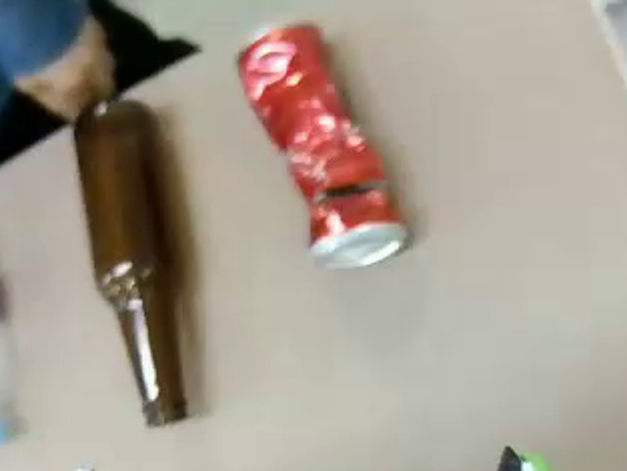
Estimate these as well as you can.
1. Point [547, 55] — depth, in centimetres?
37.2 cm
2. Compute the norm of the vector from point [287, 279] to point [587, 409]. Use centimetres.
17.9 cm
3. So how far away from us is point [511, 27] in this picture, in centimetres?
38.2 cm
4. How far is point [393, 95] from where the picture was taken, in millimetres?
404 mm
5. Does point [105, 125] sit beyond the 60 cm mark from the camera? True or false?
False
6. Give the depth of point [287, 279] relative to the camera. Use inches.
16.2 in
